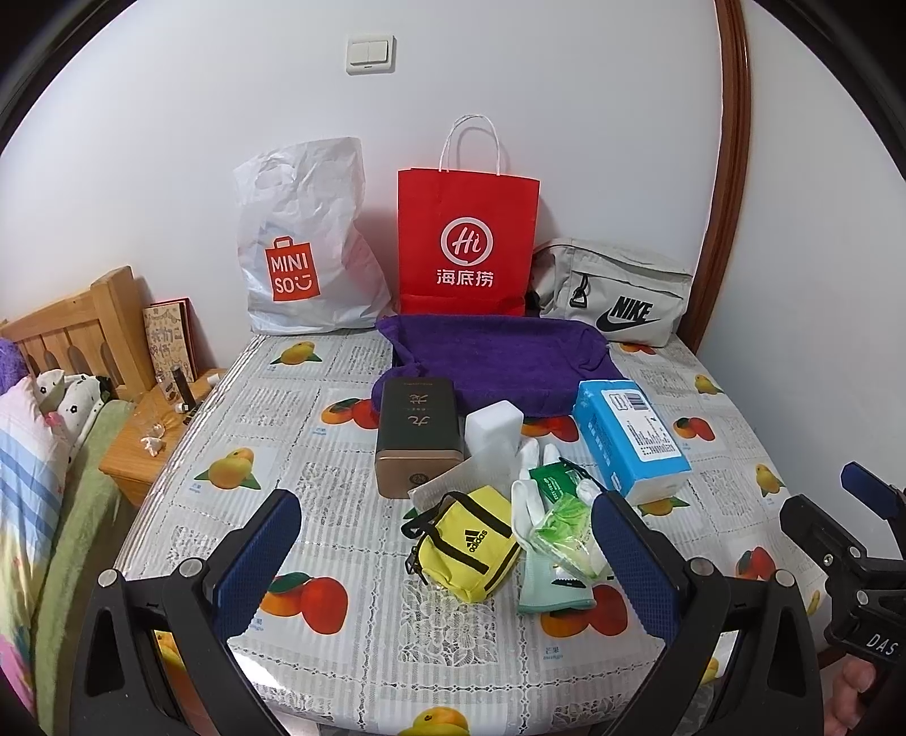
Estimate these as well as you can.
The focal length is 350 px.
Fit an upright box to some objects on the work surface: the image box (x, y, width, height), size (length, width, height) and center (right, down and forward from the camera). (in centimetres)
yellow adidas bag: [401, 486, 119, 116], [9.8, 9.4, 3.0], [0.8, 15.5, 26.9] cm

